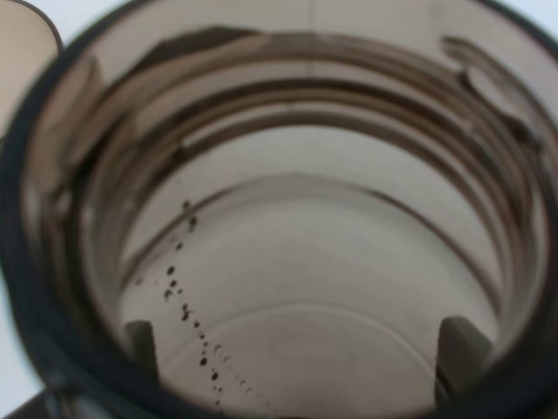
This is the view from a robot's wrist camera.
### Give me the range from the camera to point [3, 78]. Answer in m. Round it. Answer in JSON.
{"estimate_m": 0.29}

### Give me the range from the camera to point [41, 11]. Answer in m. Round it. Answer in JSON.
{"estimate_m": 0.30}

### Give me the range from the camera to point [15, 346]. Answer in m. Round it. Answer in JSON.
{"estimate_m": 0.25}

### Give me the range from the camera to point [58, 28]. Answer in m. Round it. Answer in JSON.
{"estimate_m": 0.30}

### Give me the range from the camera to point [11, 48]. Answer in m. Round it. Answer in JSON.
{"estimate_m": 0.29}

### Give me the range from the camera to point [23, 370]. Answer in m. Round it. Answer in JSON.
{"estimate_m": 0.24}

